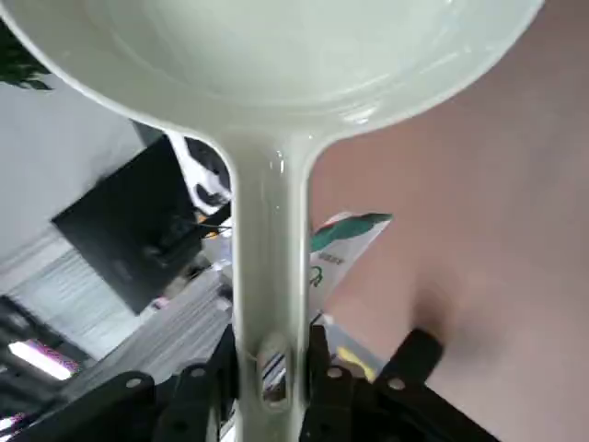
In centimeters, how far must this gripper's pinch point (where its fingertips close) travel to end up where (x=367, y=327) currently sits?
98.8

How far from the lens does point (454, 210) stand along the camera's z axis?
1.865 ft

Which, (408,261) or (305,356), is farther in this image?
(408,261)

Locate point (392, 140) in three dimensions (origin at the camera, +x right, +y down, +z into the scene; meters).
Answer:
(0.153, -0.136, 0.565)

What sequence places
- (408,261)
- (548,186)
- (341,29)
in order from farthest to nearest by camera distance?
(408,261)
(548,186)
(341,29)

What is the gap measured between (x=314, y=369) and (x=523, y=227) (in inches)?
19.77

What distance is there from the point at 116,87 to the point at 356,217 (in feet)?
0.479

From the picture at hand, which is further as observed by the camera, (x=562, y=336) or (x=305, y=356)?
(x=562, y=336)

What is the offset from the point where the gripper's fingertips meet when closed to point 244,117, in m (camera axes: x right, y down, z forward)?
(-0.015, -0.100, 0.005)

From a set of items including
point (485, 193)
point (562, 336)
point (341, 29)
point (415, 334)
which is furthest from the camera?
point (415, 334)

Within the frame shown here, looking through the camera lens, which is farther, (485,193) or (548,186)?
(485,193)

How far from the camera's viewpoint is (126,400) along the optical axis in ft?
0.313

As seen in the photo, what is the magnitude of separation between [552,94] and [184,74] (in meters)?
0.392

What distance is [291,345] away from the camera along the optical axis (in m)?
0.143

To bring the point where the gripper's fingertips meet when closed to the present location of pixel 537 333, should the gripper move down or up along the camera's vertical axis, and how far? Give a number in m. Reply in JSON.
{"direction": "down", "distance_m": 0.135}

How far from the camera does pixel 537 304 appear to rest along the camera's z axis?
0.568 meters

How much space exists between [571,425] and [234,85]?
910 millimetres

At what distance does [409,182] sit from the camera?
597mm

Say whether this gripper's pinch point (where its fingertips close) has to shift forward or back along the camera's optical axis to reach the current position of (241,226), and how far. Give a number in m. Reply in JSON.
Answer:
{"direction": "back", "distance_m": 0.020}

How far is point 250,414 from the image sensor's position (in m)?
0.137

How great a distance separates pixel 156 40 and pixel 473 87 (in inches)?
15.45

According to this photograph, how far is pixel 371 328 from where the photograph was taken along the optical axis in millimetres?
1072

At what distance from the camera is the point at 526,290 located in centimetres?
56.7

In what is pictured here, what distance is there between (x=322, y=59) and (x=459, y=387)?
3.253 ft

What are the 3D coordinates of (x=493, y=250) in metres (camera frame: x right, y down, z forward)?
(0.313, 0.038, 0.562)

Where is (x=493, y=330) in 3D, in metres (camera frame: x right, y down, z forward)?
(0.382, 0.201, 0.685)

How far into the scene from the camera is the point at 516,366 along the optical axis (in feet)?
2.304
